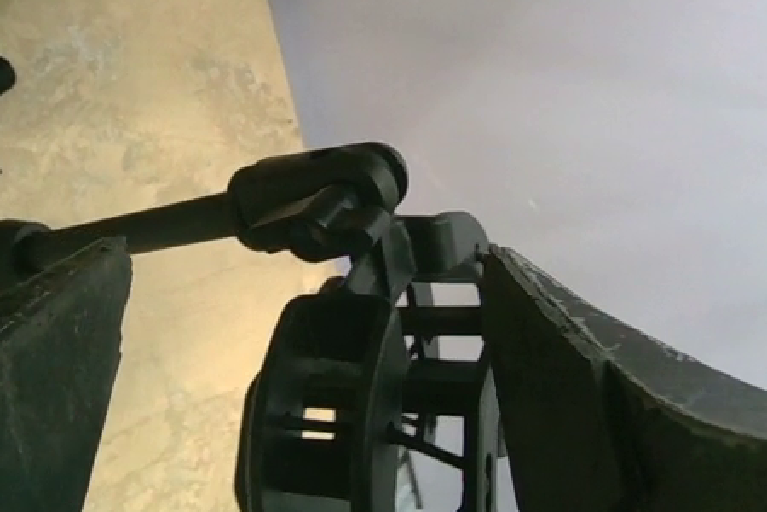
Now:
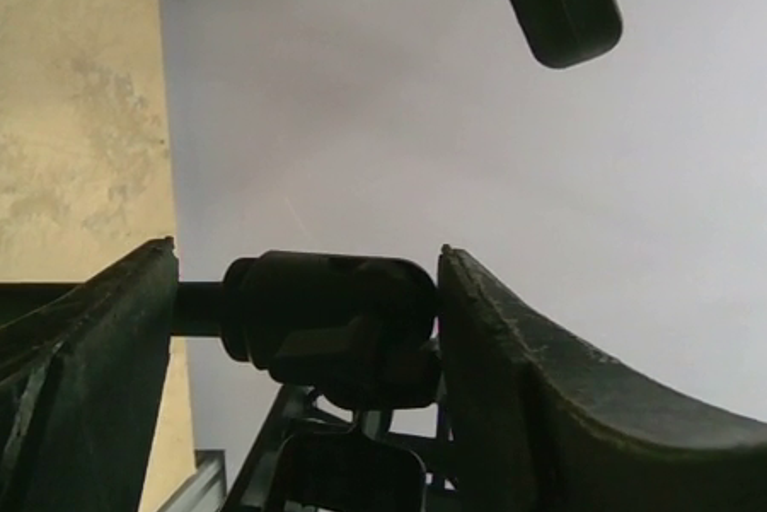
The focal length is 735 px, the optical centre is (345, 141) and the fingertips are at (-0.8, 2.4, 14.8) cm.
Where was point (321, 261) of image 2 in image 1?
[302, 157]
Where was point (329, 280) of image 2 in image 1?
[302, 168]
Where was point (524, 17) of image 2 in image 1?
out of view
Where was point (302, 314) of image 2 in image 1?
[279, 196]
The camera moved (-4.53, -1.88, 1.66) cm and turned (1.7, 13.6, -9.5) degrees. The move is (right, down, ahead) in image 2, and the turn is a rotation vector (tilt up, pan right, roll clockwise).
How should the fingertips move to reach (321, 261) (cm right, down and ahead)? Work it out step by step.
Same point in image 1: (302, 157)
Lens distortion: small
Corrected for the turn = (302, 157) rotated by (-1.7, -13.6, 9.5) degrees = (118, 157)
Disparity in x = 118 − 321 = -203 px
Pixels from centre = 118 − 345 = -227 px
Depth = (focal length × move right − pixels from centre × move ahead) / disparity = (735 × (-4.53) − (-227) × 1.66) / (-203) = (-3329.55 − (-376.82)) / (-203) = -2952.73 / (-203) = 14.5 cm
Right of the camera = (x − centre x) × depth / focal length = (321 − 345) × 14.5 / 735 = -0.5 cm
Down from the camera = (y − centre y) × depth / focal length = (261 − 141) × 14.5 / 735 = 2.4 cm
From the fingertips = (right, down, depth) − fingertips = (-0.5, 2.4, 14.5) − (-0.8, 2.4, 14.8) = (0.3, 0.0, -0.3) cm
Would the fingertips close on that exact spot? yes
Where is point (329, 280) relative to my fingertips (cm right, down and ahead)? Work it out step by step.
Same point in image 1: (302, 168)
Lens distortion: small
Corrected for the turn = (302, 168) rotated by (-1.7, -13.6, 9.5) degrees = (116, 169)
Disparity in x = 116 − 329 = -213 px
Pixels from centre = 116 − 345 = -229 px
Depth = (focal length × move right − pixels from centre × move ahead) / disparity = (735 × (-4.53) − (-229) × 1.66) / (-213) = (-3329.55 − (-380.14)) / (-213) = -2949.41 / (-213) = 13.8 cm
Right of the camera = (x − centre x) × depth / focal length = (329 − 345) × 13.8 / 735 = -0.3 cm
Down from the camera = (y − centre y) × depth / focal length = (280 − 141) × 13.8 / 735 = 2.6 cm
From the fingertips = (right, down, depth) − fingertips = (-0.3, 2.6, 13.8) − (-0.8, 2.4, 14.8) = (0.5, 0.2, -1.0) cm
Would the fingertips close on that exact spot? yes
